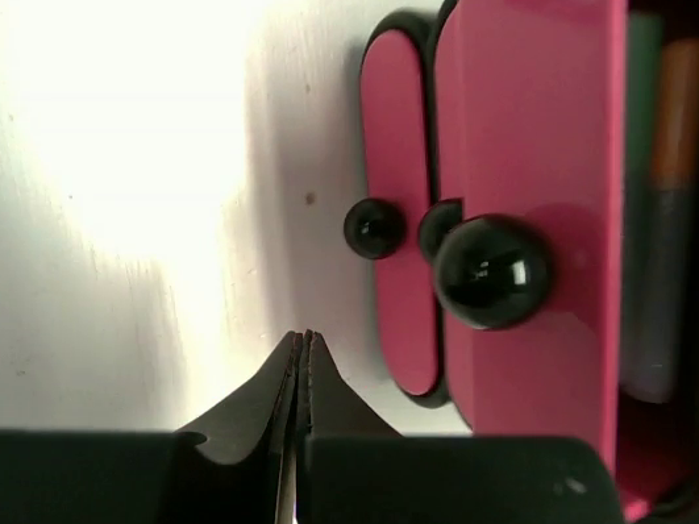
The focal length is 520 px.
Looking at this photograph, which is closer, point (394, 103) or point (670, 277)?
point (670, 277)

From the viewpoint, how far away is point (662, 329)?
0.528ft

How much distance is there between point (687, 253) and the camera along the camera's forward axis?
0.155 metres

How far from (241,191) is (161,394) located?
0.353 feet

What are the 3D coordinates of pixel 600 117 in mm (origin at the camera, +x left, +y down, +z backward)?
(-57, -32, -120)

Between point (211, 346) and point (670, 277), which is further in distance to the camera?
point (211, 346)

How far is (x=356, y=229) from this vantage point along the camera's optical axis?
0.252 meters

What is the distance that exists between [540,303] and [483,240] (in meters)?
0.023

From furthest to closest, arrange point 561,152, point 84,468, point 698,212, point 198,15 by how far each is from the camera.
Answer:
point 198,15
point 698,212
point 561,152
point 84,468

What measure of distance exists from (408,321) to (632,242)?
127 millimetres

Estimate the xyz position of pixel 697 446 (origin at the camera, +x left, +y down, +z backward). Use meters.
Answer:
(-0.103, 0.055, -0.153)

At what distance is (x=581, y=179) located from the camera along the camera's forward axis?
0.414 feet

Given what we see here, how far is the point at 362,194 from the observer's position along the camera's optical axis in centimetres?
28.9

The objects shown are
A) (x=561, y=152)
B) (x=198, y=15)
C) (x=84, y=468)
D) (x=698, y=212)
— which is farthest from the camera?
(x=198, y=15)

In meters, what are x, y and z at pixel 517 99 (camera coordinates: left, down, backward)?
(-0.046, -0.044, -0.144)

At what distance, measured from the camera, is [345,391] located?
100 millimetres

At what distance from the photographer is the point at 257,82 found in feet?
0.832

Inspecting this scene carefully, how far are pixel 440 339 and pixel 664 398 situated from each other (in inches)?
4.11

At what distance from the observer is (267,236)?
26.5 cm

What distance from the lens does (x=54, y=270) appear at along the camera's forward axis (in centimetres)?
21.8

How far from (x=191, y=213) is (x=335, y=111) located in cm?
9.3

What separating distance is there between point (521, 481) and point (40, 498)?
0.030 meters

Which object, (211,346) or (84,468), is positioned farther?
(211,346)
